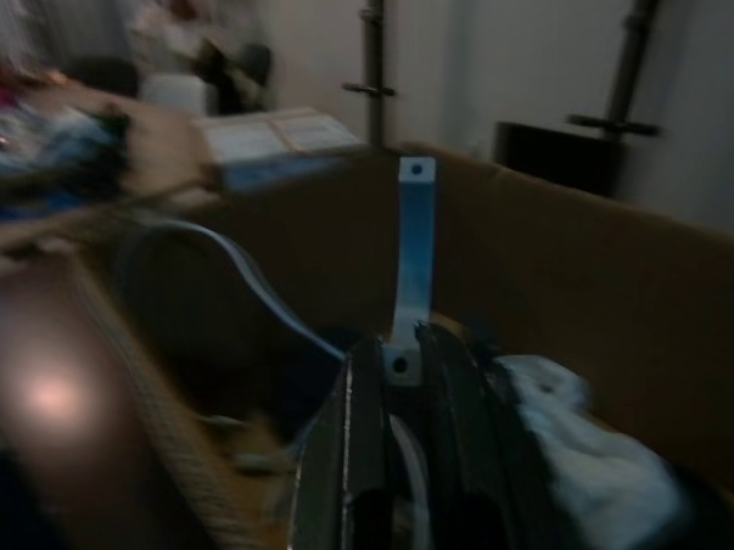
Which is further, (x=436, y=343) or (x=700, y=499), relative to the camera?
(x=700, y=499)

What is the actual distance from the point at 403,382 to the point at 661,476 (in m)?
0.266

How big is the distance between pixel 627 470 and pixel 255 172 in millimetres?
537

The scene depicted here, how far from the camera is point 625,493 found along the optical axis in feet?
0.904

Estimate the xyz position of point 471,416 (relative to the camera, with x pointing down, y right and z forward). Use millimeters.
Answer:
(22, 16, 76)

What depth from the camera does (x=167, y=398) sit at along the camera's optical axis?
165 millimetres

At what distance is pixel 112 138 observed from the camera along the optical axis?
2.840 ft

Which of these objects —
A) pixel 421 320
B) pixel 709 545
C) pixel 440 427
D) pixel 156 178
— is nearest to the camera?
pixel 440 427

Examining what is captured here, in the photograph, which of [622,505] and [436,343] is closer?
[436,343]

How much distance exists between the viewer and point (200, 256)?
0.342 m

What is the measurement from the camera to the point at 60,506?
321mm

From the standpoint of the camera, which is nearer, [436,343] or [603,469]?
[436,343]

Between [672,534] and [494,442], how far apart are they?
0.881ft

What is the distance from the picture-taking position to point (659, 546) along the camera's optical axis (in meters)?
0.263

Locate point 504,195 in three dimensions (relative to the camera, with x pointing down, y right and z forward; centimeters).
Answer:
(-6.2, 10.8, 38.5)

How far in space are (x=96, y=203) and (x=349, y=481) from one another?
842mm

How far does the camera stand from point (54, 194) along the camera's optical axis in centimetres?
78.3

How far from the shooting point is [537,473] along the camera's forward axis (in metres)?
0.070

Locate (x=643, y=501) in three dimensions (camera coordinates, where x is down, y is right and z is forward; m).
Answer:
(0.125, 0.153, 0.273)

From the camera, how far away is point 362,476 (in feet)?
0.222

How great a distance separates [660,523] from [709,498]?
6.3 centimetres

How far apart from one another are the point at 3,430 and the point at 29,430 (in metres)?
0.019

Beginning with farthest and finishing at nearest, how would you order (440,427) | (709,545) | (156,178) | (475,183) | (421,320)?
(156,178)
(475,183)
(709,545)
(421,320)
(440,427)
